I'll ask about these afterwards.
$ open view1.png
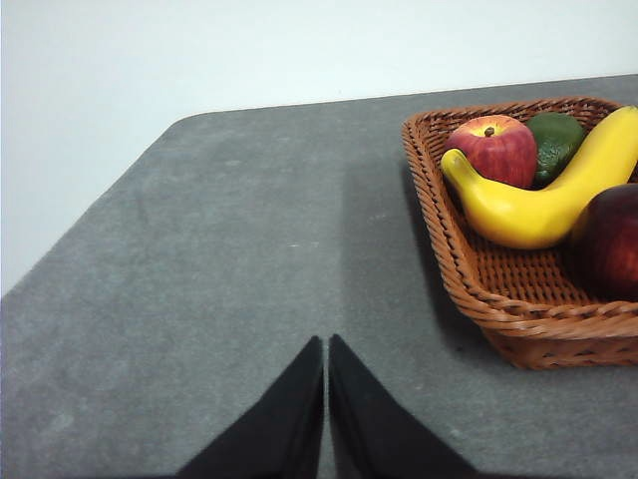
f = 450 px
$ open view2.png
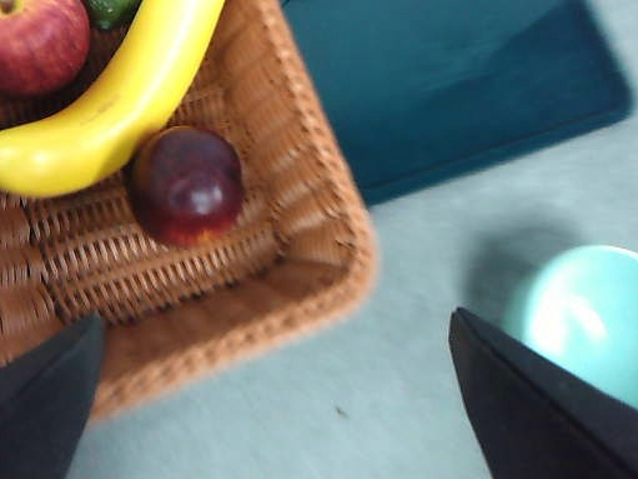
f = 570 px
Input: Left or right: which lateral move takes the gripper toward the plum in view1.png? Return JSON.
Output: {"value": "right"}
